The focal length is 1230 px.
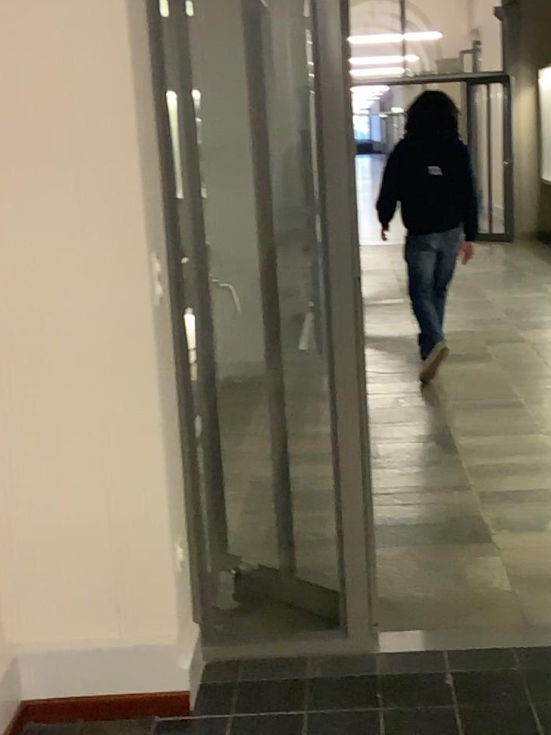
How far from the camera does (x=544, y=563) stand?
4.22 metres

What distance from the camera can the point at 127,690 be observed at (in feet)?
11.0

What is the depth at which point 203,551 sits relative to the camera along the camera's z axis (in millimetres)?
3645

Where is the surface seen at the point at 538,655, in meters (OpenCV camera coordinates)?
(0.76, 0.83, 3.50)

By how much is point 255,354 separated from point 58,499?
691 millimetres

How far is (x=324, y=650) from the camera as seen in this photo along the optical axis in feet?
11.9

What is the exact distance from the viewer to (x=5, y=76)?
307 centimetres

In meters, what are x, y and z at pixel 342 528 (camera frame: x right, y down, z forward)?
(0.19, 0.47, 3.58)

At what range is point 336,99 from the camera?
10.9 feet

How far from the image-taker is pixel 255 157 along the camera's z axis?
133 inches

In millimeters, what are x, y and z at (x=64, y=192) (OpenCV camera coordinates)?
(-527, -436, 3114)

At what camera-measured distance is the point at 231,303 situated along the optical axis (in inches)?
137

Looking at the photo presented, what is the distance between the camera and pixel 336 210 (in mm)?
3376
